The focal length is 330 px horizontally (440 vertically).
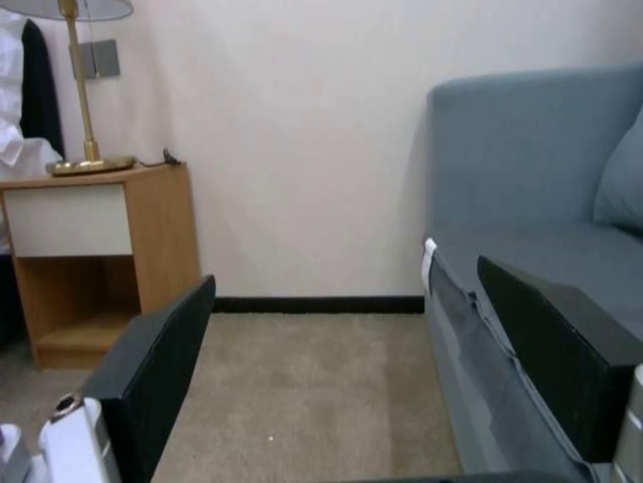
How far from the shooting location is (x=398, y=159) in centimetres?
107.2

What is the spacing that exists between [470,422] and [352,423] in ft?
1.172

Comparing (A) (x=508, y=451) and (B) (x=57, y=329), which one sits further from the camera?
(B) (x=57, y=329)

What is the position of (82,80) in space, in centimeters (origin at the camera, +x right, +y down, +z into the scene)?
(-70.1, -34.5, 95.9)

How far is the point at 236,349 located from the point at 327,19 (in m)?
0.822

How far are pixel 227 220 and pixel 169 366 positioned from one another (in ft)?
3.706

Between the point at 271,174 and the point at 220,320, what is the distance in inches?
17.18

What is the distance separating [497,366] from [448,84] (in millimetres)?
685

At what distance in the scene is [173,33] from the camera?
42.76 inches

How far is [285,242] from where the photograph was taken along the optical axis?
117.0cm

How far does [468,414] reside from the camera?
0.455 m

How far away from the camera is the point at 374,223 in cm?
112.1

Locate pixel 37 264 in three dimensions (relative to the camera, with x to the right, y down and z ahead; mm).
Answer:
(-858, 61, 986)

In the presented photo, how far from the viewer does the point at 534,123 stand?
837 millimetres

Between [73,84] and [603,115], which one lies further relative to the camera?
[73,84]

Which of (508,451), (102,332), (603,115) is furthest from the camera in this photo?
(102,332)

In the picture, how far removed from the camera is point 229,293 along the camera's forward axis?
4.042 feet

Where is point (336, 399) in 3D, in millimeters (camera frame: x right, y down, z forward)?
(38, 303, 822)

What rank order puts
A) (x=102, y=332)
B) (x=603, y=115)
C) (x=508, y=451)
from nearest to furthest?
(x=508, y=451) → (x=603, y=115) → (x=102, y=332)

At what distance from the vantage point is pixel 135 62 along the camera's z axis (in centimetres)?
111.8

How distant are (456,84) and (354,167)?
35.6 cm

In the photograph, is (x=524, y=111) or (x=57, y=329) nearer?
(x=524, y=111)

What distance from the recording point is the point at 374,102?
3.437 feet
